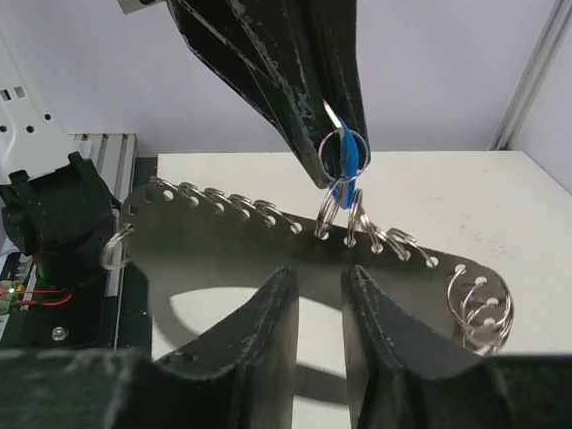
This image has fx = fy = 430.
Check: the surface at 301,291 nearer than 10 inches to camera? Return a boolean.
true
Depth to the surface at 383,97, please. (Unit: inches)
Its depth is about 30.6 inches.
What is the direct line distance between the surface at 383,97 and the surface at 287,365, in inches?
Close to 28.8 inches.
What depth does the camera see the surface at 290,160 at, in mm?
About 734 millimetres.
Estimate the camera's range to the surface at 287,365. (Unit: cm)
Maybe 11.6 centimetres.
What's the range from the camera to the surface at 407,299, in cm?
It's 15.4 centimetres away.
